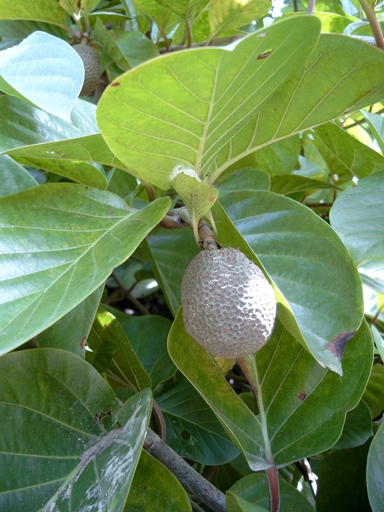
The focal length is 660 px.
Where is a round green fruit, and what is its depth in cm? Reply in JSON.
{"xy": [227, 303], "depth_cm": 34.1}
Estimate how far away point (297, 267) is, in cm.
38.3
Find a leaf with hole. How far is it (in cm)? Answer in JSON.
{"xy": [199, 98], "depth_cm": 29.8}
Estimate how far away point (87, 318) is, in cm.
38.4
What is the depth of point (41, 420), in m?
0.378
